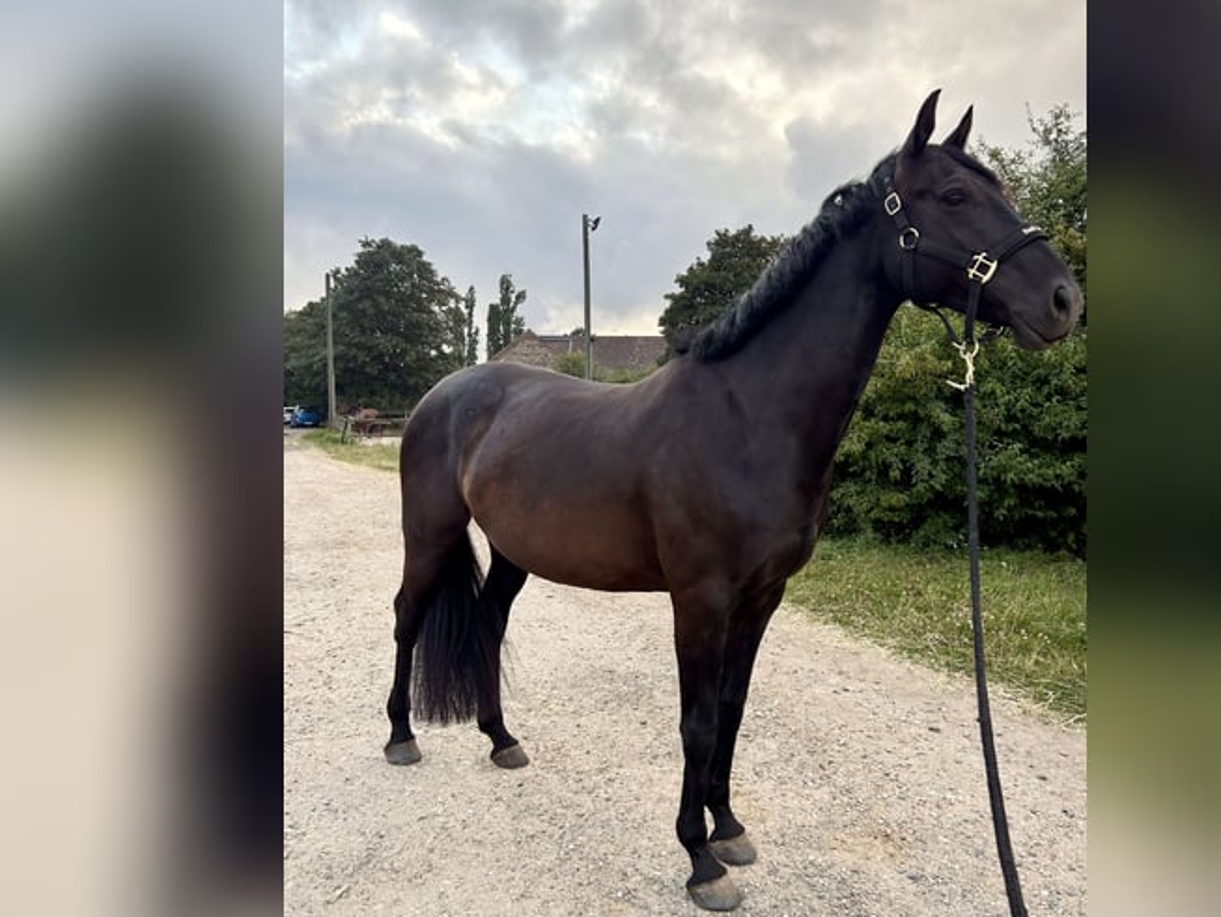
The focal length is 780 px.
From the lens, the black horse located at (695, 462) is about 261 cm away.
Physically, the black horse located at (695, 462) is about 280 cm in length.
